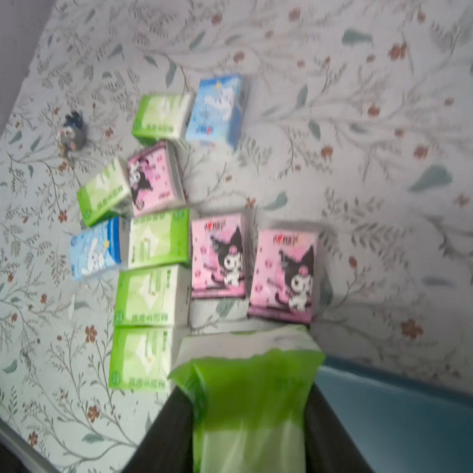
Input: Would turning the camera left swing it away from or toward the green pack at (152, 290)?
(A) away from (B) toward
Output: (B) toward
Input: Which has less clearance from the photo's top edge, the green pack at (152, 290) or the blue pack at (220, 102)?
(A) the blue pack (B) the green pack
Output: (A) the blue pack
Input: Drag the green pack at (152, 290) horizontally toward the nearest side edge of the frame. Which of its sides is at the back, right or left?
(A) left (B) right
Output: (B) right
Input: If this image loads line by line from the bottom up, which of the blue pack at (220, 102) or the green pack at (152, 290) appears on screen first?
(A) the green pack (B) the blue pack
Output: (A) the green pack
